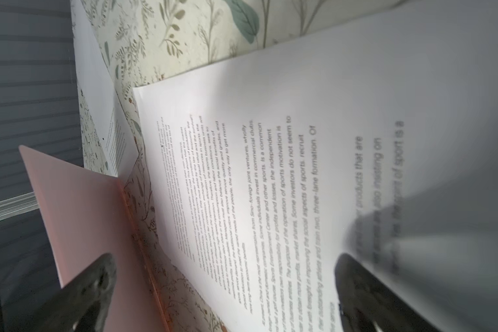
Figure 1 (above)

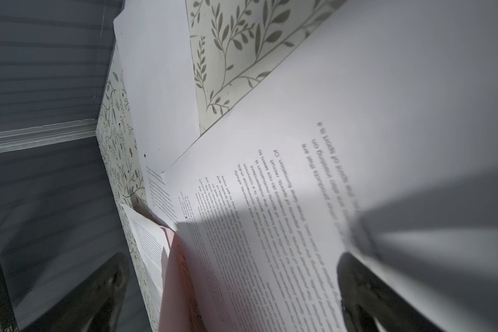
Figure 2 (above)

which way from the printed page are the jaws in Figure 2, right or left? left
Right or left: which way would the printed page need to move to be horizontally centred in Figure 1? right
